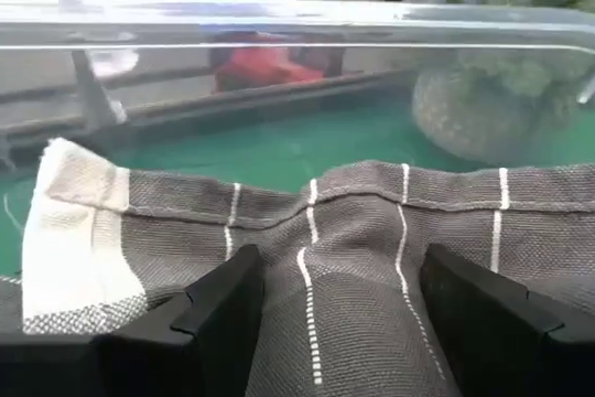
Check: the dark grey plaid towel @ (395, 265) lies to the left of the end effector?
No
